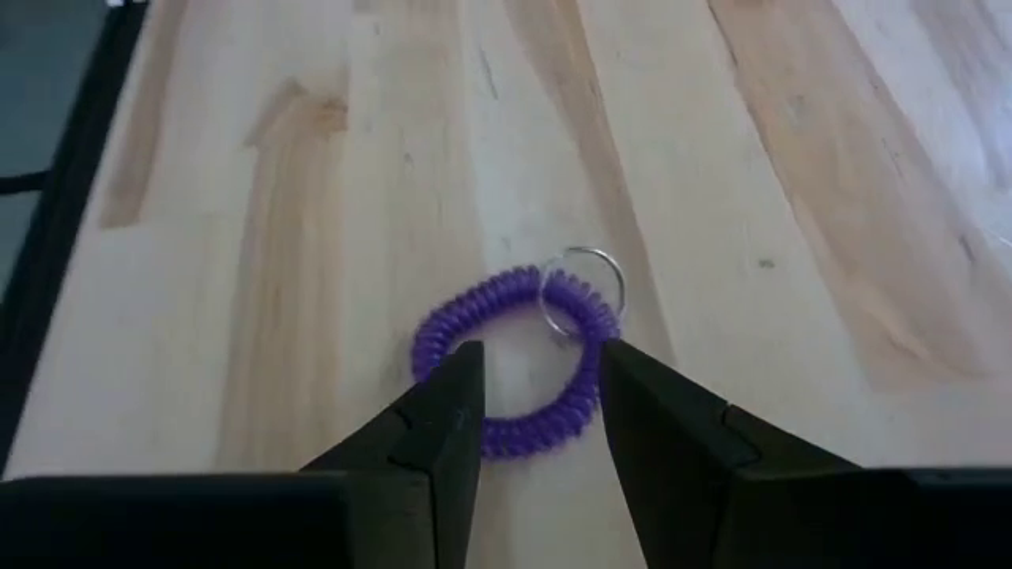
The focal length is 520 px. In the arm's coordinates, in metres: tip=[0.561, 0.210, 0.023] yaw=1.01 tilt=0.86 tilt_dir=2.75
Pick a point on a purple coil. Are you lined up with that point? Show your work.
Purple coil: pixel (503, 361)
Going straight down, the gripper lands at: (563, 399)
Error right in the image ≈ -0.016 m
Error up in the image ≈ 0.012 m
Image right, in the arm's axes = (cos(yaw), sin(yaw)) = (cos(1.01), sin(1.01)) = (0.532, 0.847)
Image up, in the arm's axes = (-sin(yaw), cos(yaw)) = (-0.847, 0.532)
Move = error right * image right + error up * image up = -0.016 * (0.532, 0.847) + 0.012 * (-0.847, 0.532) = (-0.019, -0.007) m
New position = tip + move = (0.561, 0.210) + (-0.019, -0.007) = (0.542, 0.203) m
Distance to move = sqrt((-0.019)^2 + (-0.007)^2) = 0.02025 m
Lined up (within 0.02 m)? 0.02025 >= 0.02, so no
